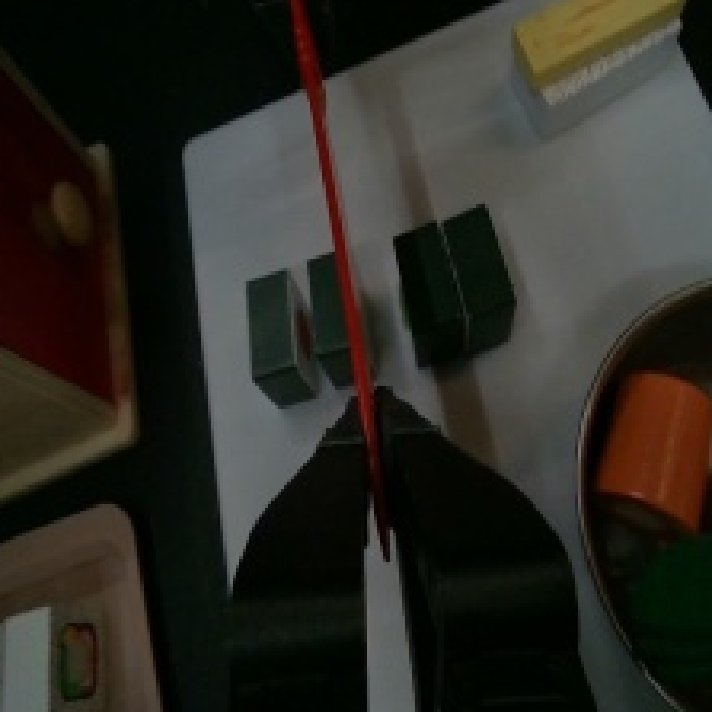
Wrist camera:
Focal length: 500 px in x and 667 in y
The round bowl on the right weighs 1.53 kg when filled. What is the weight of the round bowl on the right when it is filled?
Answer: 1.53 kg
Camera distance of the metal bowl @ [608, 384]? Answer in a sentence.
Answer: From the viewpoint of this photo, the metal bowl @ [608, 384] is 17.9 centimetres away.
depth from camera for the yellow block @ [601, 17]
Answer in a sentence.
Answer: The camera's distance to the yellow block @ [601, 17] comes out to 21.7 centimetres.
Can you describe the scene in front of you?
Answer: My black gripper is over a white board on a dark surface, with a long, thin red object between its jaws. Four dark green blocks and a yellow-topped piece sit on the board, and a round bowl on the right holds an orange cylinder and something green. On the left are a red and wooden box with a round knob and a pinkish tray with something in it.
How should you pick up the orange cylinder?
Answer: Grip it gently around its curved sides.
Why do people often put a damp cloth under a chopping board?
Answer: It keeps the board from sliding around while they cut.
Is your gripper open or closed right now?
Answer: It is closed on a thin red object.
How far into the scene is the point @ [426, 295], counting from the camera? Answer in a sentence.
Answer: The point @ [426, 295] has a depth from the camera of 19.7 centimetres.
